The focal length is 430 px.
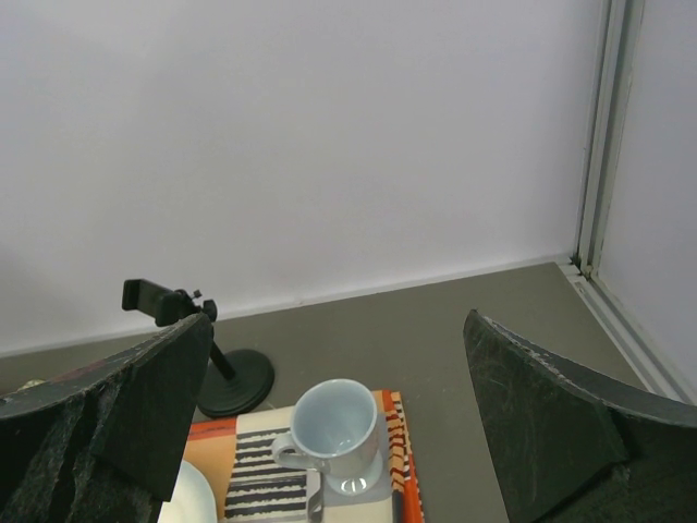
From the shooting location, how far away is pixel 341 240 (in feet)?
2.23

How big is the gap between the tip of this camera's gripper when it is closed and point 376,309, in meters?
0.52

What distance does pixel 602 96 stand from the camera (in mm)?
550

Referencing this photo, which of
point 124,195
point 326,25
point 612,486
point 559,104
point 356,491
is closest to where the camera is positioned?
point 612,486

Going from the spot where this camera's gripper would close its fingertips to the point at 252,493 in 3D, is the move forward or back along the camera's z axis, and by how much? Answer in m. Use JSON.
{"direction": "forward", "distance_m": 0.311}

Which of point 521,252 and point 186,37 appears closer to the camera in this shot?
point 186,37

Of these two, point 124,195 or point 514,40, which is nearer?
point 514,40

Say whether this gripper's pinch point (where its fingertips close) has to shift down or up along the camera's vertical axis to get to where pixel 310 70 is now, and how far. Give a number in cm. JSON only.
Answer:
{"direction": "up", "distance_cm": 26.9}

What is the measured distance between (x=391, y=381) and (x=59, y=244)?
563mm

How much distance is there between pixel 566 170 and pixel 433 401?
390 mm

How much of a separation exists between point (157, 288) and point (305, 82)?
12.41 inches

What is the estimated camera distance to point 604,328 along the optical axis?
550 mm

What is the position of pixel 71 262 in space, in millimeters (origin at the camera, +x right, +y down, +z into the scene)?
(-455, -5, 693)

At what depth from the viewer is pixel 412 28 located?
1.703 ft

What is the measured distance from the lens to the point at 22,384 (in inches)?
27.43

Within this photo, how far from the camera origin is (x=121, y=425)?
0.292 ft

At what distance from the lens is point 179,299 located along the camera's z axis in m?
0.46

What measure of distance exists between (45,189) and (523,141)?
697 mm

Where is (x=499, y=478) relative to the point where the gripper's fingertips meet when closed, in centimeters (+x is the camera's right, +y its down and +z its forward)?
(4.6, 3.9, -3.2)

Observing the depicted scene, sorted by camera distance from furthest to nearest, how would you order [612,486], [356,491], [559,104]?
[559,104]
[356,491]
[612,486]

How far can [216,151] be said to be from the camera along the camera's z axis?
0.60 m

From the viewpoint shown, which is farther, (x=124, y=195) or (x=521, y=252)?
(x=521, y=252)

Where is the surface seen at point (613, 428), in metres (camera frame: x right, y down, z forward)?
(0.043, 0.027, 0.068)

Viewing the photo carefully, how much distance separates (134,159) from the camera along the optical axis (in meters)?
0.60

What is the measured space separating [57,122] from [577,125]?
2.342 ft

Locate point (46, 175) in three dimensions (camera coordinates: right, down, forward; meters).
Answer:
(-0.439, -0.129, 0.612)

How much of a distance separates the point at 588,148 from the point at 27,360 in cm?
97.8
